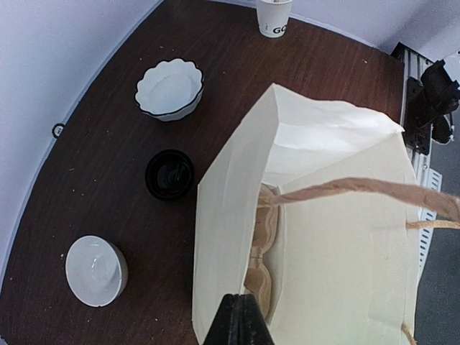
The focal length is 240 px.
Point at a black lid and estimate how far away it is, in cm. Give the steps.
Position in the image: (169, 172)
Endpoints: (169, 149), (169, 200)
Span in the image = 200 - 149 = 51 px
Actual span ≈ 8.7 cm
Distance = focal length · actual span / span in the image = 240 · 8.7 / 51 = 40.9 cm
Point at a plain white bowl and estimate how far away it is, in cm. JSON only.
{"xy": [96, 269], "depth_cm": 36.1}
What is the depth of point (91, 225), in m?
0.41
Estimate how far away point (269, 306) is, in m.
0.32
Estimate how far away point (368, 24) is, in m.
0.47
